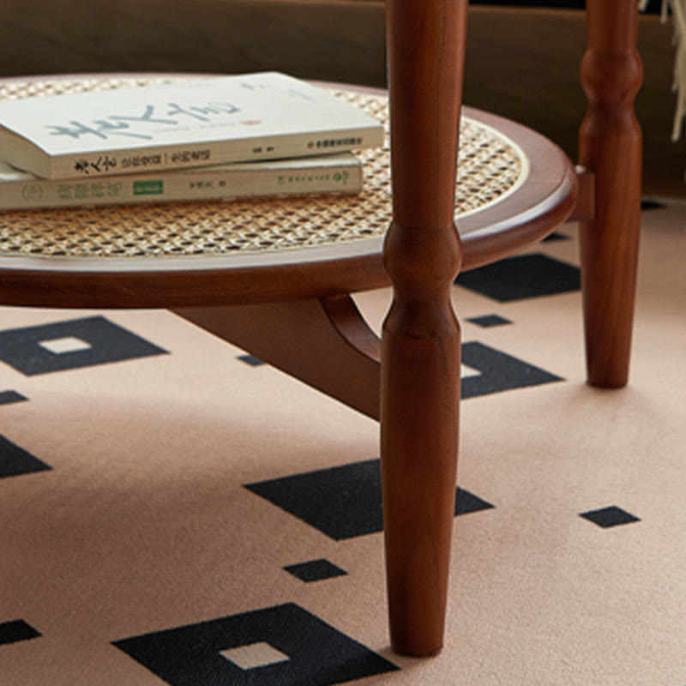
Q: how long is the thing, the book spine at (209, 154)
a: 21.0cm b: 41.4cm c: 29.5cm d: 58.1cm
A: a
